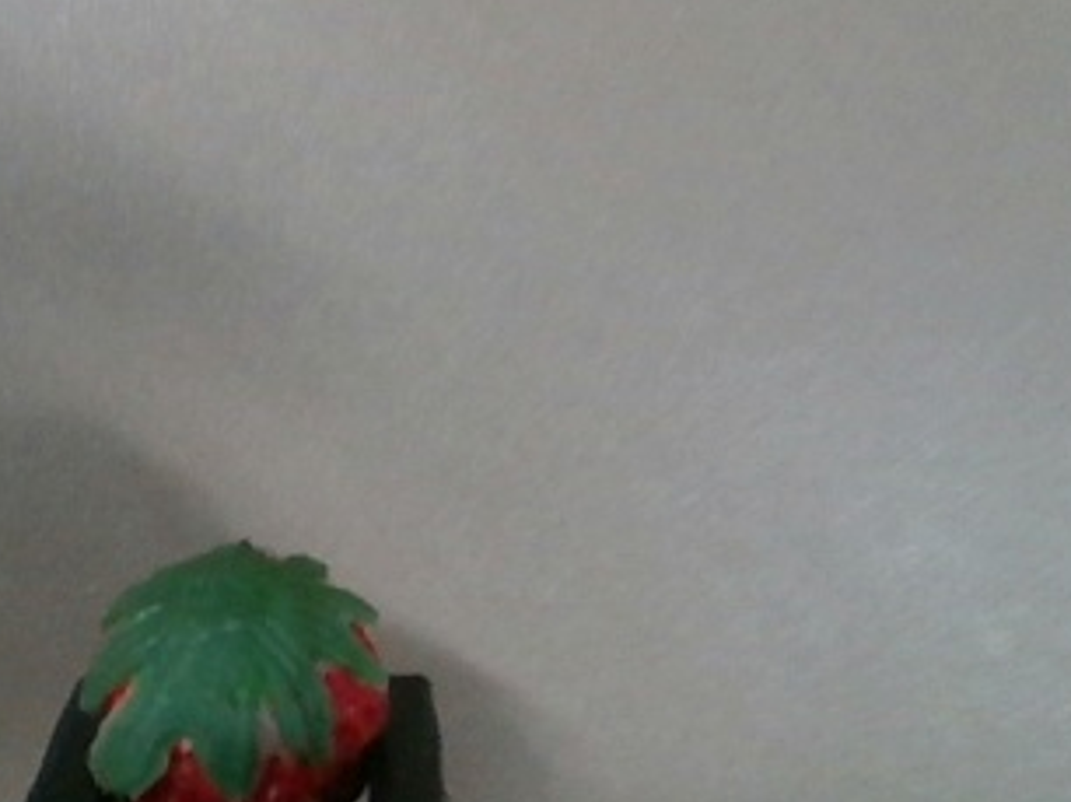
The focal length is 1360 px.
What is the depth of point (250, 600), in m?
0.149
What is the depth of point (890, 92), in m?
0.195
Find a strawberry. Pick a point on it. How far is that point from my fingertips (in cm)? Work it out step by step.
Where the fingertips would meet: pixel (255, 761), depth ≈ 16.4 cm
Strawberry: pixel (239, 684), depth ≈ 13.8 cm
Forward = object depth - fingertip depth = 13.8 - 16.4 = -2.6 cm
Right of the fingertips ≈ 0.0 cm
Down from the fingertips ≈ -1.7 cm
Straight-line distance = sqrt(forward^2 + right^2 + down^2) = sqrt((-2.6)^2 + 0.0^2 + (-1.7)^2) = 3.1 cm
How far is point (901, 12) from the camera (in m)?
0.196
